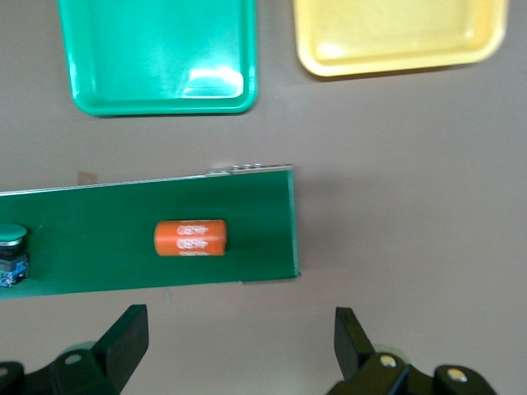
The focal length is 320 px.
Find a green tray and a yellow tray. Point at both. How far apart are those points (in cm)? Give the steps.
Green tray: at (154, 57), depth ≈ 44.2 cm
Yellow tray: at (344, 36), depth ≈ 43.4 cm
Difference across the image ≈ 26.5 cm
Depth difference = 44.2 − 43.4 = 0.8 cm
Distance = √(difference across the image² + depth difference²) = √(26.5² + 0.8²) = 26.5 cm
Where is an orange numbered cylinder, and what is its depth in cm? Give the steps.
Location: (196, 238)
Opposite edges: (154, 237), (226, 237)
Size in pixels = 226 − 154 = 72 px
Physical size ≈ 8.8 cm
Distance = focal length × physical size ÷ size in pixels = 320 × 8.8 ÷ 72 = 39.1 cm
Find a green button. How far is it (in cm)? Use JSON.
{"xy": [11, 232], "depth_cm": 41.9}
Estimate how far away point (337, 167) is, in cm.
47.4
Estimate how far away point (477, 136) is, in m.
0.461
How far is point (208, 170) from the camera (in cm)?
47.7
